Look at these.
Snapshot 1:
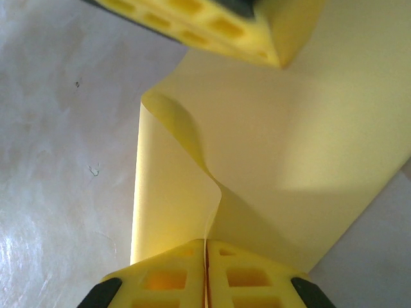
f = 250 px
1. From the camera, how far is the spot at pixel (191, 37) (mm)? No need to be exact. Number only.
80
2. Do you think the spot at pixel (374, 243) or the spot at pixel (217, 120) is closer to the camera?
spot at pixel (374, 243)
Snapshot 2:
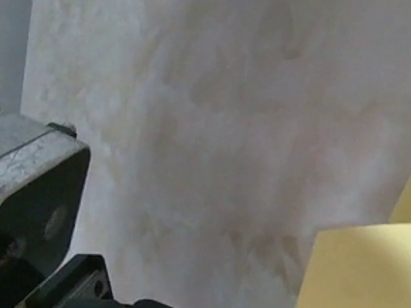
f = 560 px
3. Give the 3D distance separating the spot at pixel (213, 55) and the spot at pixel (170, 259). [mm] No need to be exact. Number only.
99
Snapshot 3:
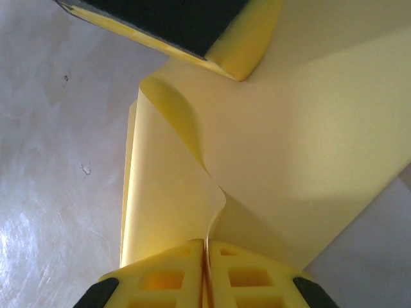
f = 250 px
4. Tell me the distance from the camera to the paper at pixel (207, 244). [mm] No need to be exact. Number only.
87
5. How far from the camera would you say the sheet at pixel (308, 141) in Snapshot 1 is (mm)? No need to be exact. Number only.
93
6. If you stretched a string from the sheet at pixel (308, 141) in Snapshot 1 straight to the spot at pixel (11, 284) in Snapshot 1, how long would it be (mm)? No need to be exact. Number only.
159
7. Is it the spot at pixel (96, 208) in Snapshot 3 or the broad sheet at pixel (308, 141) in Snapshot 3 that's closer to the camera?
broad sheet at pixel (308, 141) in Snapshot 3
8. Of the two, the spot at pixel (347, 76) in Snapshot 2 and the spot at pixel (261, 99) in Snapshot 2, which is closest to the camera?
spot at pixel (347, 76) in Snapshot 2
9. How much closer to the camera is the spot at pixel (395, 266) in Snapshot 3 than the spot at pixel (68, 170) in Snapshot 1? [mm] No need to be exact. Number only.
58
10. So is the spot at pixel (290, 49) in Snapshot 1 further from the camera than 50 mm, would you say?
yes
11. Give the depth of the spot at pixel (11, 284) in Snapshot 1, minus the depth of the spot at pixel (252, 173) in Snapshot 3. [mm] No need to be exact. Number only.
34
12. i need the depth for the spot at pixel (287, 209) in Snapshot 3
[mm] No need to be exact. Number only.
88
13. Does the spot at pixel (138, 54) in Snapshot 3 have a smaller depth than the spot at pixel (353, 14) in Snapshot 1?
no
